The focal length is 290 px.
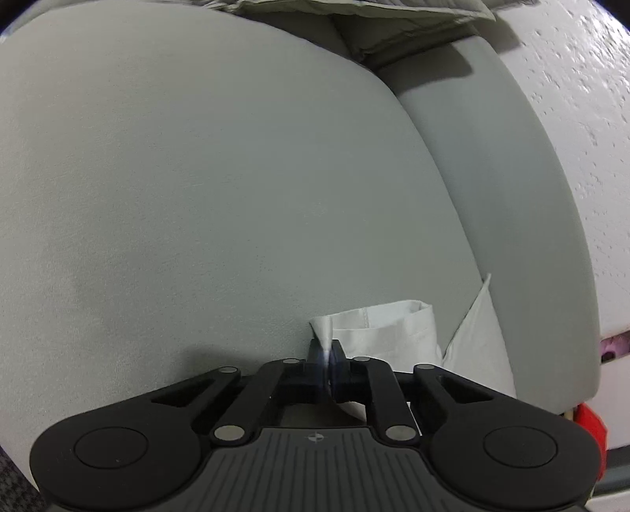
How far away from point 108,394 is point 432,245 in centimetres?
33.7

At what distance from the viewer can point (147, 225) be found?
11.3 cm

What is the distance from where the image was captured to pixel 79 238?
3.44 inches

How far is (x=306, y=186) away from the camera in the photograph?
0.200m

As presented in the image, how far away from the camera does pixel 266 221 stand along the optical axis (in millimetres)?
165

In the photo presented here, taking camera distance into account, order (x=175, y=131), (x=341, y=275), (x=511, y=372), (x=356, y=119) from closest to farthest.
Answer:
(x=175, y=131) < (x=341, y=275) < (x=356, y=119) < (x=511, y=372)

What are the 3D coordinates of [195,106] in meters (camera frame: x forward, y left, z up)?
(0.149, 0.076, 0.105)

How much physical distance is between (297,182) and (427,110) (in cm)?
41.5

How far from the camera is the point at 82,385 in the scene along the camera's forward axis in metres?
0.074

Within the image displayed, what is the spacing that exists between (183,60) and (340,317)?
0.209 meters

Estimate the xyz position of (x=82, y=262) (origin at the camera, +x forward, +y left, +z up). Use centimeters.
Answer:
(8.7, 9.1, 0.5)

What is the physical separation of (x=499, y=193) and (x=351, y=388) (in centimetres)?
49.2

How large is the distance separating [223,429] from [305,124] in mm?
230

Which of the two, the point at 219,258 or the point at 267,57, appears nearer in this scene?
the point at 219,258

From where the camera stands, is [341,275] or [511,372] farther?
[511,372]

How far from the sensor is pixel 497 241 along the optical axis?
0.452 meters

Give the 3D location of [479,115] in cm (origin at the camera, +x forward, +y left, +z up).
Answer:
(41.9, -29.6, 29.5)

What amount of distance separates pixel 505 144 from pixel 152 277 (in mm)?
562

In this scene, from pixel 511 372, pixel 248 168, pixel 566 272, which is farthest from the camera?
pixel 511 372

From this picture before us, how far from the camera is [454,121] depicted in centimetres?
43.8

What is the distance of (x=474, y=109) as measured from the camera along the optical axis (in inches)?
16.50

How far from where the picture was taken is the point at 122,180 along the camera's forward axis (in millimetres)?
108

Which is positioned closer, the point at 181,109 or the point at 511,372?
the point at 181,109
